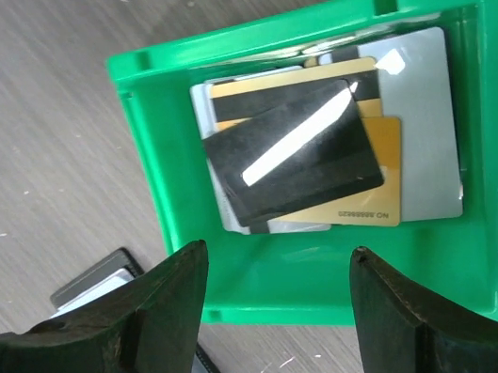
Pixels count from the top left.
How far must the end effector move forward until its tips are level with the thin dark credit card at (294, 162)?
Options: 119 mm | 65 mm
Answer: 65 mm
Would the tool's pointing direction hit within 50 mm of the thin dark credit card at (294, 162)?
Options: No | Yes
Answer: Yes
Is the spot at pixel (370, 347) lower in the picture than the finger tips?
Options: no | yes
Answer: yes
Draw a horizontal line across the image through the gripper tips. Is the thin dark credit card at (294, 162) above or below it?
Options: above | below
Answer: above
